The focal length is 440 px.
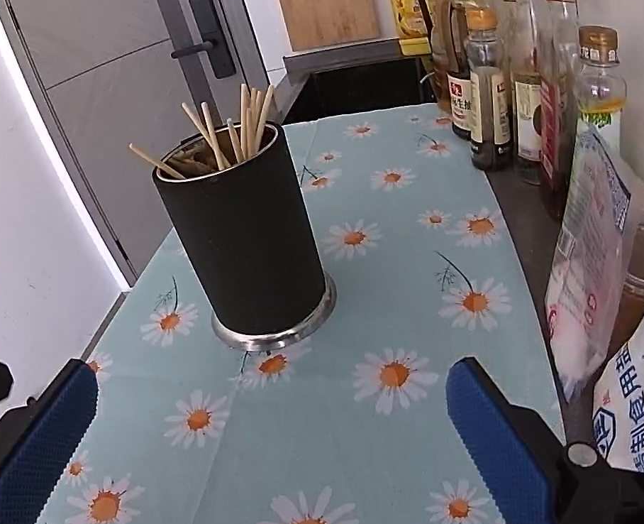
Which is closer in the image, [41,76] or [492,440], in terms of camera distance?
[492,440]

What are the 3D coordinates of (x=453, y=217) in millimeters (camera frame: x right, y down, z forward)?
(142, -46, 454)

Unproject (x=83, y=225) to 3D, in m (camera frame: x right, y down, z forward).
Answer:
(-1.020, -0.152, 1.669)

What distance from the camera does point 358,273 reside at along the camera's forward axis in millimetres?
417

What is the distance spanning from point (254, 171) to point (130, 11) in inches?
48.68

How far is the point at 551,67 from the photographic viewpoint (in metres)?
0.34

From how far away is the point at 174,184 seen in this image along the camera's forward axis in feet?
0.93

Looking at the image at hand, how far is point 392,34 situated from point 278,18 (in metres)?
0.33

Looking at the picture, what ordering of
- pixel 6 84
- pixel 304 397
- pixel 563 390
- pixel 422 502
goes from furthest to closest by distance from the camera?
pixel 6 84
pixel 304 397
pixel 563 390
pixel 422 502

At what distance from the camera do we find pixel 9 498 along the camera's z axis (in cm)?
5.7

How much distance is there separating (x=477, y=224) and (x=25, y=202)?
1.59 m

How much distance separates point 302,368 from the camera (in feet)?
1.12

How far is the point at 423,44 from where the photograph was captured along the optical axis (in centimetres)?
101.5

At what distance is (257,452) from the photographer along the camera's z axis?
0.29m

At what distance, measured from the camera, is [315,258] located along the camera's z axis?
0.37 metres

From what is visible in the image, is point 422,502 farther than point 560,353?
No

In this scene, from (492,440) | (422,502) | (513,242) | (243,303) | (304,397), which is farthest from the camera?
(513,242)

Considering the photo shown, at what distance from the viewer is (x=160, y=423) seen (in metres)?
0.32

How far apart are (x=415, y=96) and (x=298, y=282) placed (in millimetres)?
923

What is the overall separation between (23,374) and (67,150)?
2.941ft

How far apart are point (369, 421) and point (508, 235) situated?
0.23 metres

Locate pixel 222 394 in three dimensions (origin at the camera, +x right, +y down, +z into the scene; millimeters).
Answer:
(-78, 107, 334)

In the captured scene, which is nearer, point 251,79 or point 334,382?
point 334,382
